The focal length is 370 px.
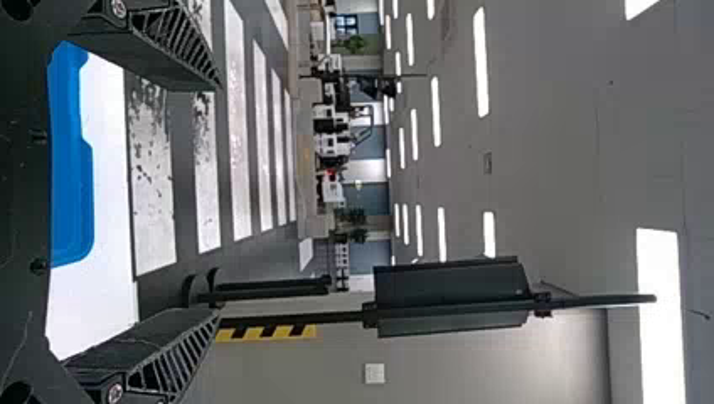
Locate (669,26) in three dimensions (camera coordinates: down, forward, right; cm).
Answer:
(-85.7, 178.0, 153.2)

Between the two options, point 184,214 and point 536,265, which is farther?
point 536,265

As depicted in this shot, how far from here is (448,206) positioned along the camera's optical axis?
600.4 cm

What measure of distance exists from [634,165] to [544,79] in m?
1.171

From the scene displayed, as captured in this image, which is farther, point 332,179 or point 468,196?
point 332,179

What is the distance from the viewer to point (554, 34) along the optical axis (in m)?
2.743

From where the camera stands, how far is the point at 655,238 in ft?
6.241

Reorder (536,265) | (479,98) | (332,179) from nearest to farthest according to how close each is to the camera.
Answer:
1. (536,265)
2. (479,98)
3. (332,179)

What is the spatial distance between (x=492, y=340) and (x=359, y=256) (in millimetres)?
9970

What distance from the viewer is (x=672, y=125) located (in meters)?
1.785

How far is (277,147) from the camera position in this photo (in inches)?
201.04

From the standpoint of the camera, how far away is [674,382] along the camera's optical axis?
5.982 feet

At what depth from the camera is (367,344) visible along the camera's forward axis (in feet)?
7.370

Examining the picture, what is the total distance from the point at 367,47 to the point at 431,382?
11479 millimetres

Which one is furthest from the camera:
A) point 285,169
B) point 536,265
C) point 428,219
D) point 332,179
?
point 332,179

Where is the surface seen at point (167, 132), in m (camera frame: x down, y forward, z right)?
(-0.398, 2.123, -1.113)

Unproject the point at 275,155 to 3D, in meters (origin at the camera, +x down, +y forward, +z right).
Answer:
(-0.599, 4.915, -1.110)

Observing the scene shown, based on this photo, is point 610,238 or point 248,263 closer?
point 610,238

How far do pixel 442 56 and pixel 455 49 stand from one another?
2.526 feet

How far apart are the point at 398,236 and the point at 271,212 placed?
779.4cm

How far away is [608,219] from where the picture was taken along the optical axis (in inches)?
89.55

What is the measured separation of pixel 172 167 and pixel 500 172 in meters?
3.130

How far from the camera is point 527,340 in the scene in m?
2.270
